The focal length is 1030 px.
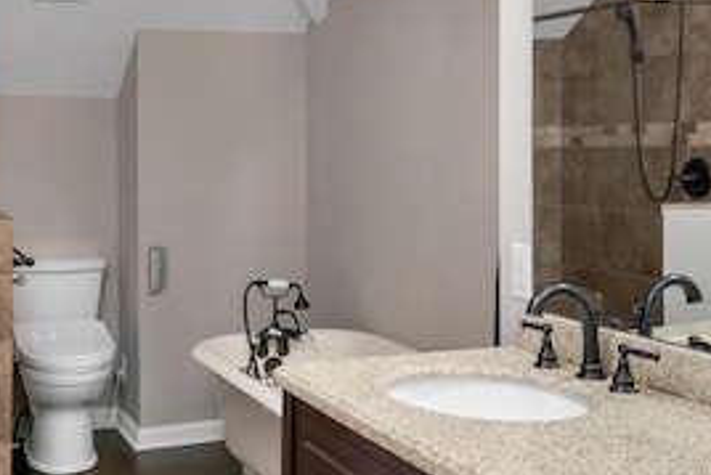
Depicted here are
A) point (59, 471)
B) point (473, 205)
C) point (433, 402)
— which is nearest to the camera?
point (433, 402)

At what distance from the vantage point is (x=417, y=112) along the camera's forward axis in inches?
146

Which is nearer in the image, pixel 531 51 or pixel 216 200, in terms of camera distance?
pixel 531 51

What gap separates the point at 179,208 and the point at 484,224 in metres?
1.73

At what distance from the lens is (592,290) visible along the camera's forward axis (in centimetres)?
209

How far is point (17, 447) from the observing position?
4564 millimetres

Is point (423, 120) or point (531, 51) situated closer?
point (531, 51)

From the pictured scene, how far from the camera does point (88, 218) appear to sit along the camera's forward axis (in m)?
4.83

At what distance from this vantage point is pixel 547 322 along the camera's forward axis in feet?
7.01

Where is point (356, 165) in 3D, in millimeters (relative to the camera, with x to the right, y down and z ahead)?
(5, -298, 4236)

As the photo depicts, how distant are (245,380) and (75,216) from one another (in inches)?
66.4

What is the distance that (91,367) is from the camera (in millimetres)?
4169

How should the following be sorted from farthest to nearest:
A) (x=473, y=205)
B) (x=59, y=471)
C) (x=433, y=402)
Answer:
(x=59, y=471) > (x=473, y=205) > (x=433, y=402)

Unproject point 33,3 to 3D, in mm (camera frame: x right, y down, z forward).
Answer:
(-1335, -969, 4213)

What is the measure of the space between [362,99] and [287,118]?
0.69m

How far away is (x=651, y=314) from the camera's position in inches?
75.4

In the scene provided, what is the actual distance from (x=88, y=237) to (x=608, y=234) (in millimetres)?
3276

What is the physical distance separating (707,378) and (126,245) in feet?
11.3

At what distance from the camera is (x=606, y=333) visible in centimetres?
200

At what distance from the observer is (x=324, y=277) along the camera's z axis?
4.62 m

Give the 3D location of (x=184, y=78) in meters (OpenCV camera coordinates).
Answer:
(-0.76, -0.71, 4.55)

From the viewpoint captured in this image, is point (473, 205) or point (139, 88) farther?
point (139, 88)

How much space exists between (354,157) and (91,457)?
1657 millimetres
